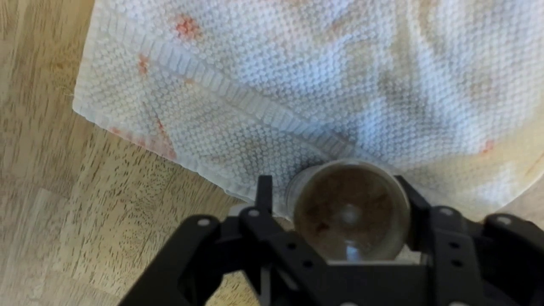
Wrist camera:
Question: Looking at this photo, what's the depth of the point at <373, 160>? Roughly is fine.
Answer: Relative to the camera, the point at <373, 160> sits at a depth of 0.22 m.

Question: How far does the camera sit from the point at <290, 233>? Roughly is fine.
Answer: The estimated depth of the point at <290, 233> from the camera is 0.10 m.

Question: Distance of the point at <253, 147> from the lens? Roughly is fine.
Answer: Seen from the camera, the point at <253, 147> lies at a depth of 0.22 m.

